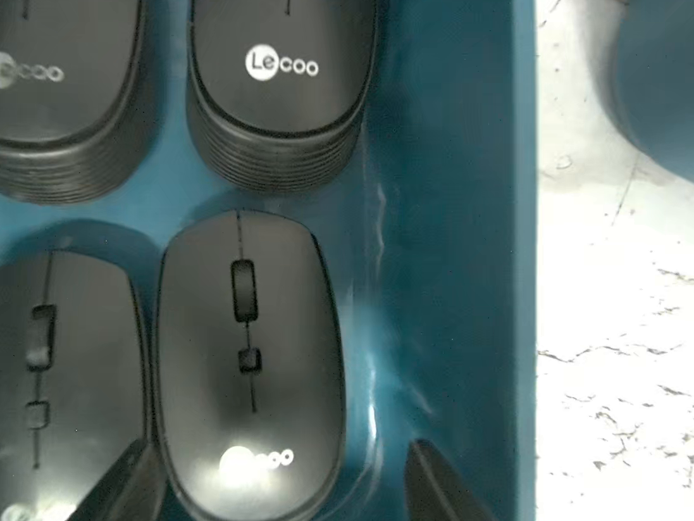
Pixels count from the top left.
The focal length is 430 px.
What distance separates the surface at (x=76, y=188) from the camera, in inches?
About 4.4in.
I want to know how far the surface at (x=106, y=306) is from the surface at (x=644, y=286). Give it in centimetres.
I'd say 20.1cm.
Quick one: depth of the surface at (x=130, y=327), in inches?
It's about 4.7in away.
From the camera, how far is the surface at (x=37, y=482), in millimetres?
It's about 108mm away.
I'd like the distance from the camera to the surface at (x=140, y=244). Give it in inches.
5.4in or so.
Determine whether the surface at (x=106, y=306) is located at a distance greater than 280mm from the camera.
No.
